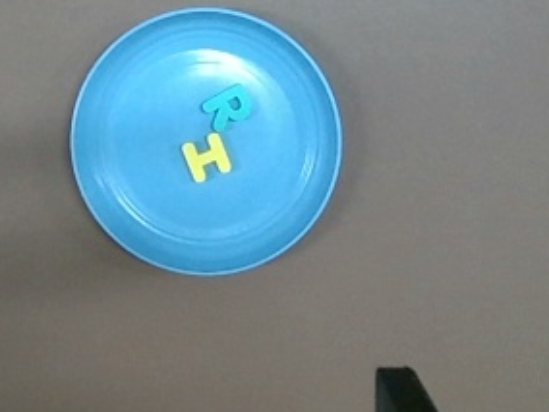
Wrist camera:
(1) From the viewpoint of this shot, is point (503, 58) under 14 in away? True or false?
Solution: false
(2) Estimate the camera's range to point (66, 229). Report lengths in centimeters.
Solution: about 57.6 cm
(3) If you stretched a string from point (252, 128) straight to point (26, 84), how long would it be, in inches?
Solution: about 6.9 in
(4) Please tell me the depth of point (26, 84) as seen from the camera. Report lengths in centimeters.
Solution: about 54.8 cm
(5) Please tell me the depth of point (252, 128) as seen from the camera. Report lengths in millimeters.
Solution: about 558 mm
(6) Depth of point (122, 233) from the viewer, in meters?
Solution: about 0.558 m
